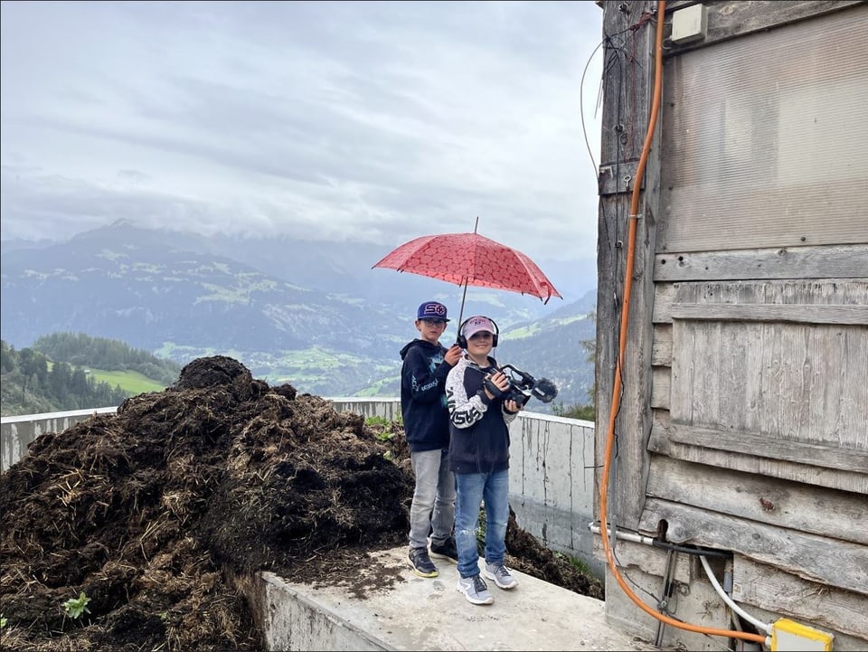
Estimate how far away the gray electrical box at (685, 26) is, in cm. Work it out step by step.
Edges: (688, 7), (688, 41)
True size ≈ 18.0 cm
Size in pixels = 41 − 7 = 34 px
Focal length ≈ 630 px
Depth = focal length × true size ÷ size in pixels = 630 × 18.0 ÷ 34 = 333.5 cm
